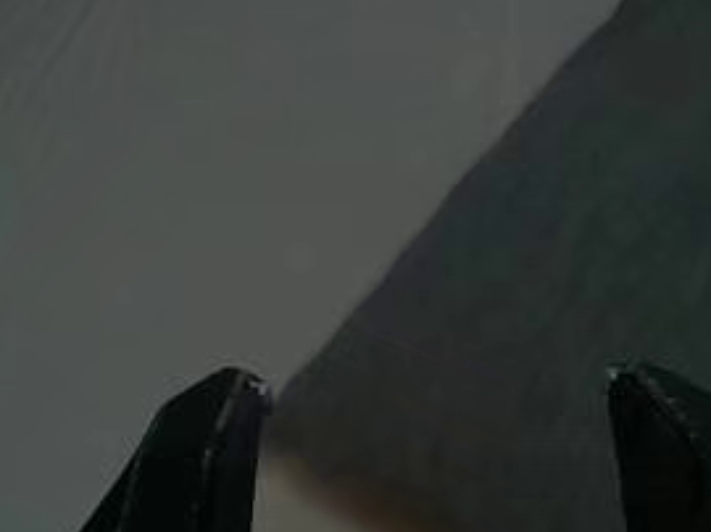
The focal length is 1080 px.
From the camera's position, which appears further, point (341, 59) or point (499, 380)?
point (341, 59)

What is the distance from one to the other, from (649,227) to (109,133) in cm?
35.1

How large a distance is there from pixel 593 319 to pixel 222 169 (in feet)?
0.91

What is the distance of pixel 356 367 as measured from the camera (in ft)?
1.24

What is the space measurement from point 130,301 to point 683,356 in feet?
0.97

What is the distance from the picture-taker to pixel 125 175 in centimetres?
57.4

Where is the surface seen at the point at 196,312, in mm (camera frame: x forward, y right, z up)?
(508, -75, -22)

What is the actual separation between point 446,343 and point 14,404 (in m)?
0.25

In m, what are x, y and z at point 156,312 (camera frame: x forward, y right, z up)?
(0.514, -0.095, -0.022)

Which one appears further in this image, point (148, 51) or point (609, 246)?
point (148, 51)

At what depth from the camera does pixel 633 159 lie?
13.90 inches

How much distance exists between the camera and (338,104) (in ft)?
1.85

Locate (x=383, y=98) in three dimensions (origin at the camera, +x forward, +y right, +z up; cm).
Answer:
(56.0, 1.4, 8.6)

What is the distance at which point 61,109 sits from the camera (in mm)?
618

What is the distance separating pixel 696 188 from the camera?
1.102 feet

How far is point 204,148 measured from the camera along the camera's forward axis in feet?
1.87

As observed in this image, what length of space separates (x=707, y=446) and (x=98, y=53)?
0.60 m

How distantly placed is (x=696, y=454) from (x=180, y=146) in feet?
1.67

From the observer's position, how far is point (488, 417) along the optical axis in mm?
333

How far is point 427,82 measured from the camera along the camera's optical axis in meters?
0.56
